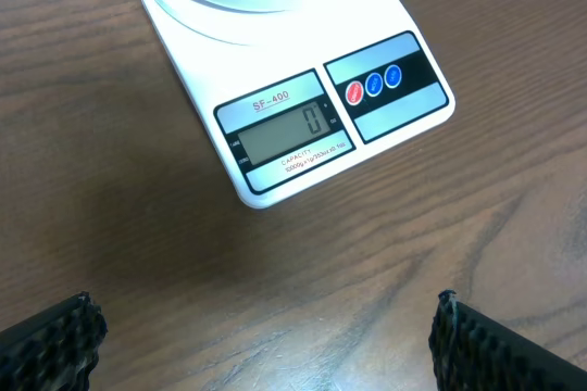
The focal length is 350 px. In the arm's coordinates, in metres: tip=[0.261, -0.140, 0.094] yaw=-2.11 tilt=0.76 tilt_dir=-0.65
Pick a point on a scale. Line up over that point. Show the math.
Scale: at (314, 82)
Going straight down, the gripper lands at: (248, 313)
Gap right in the image ~ 0.034 m
Gap up in the image ~ 0.131 m
Image right, in the arm's axes = (cos(yaw), sin(yaw)) = (cos(-2.11), sin(-2.11)) = (-0.513, -0.858)
Image up, in the arm's axes = (-sin(yaw), cos(yaw)) = (0.858, -0.513)
Move = gap right * image right + gap up * image up = 0.034 * (-0.513, -0.858) + 0.131 * (0.858, -0.513) = (0.095, -0.096) m
Goal = tip + move = (0.261, -0.140) + (0.095, -0.096) = (0.356, -0.236) m
Length of the move = sqrt(0.095**2 + (-0.096)**2) = 0.135 m
Lined up before moving (within 0.02 m)? 0.135 >= 0.02, so no
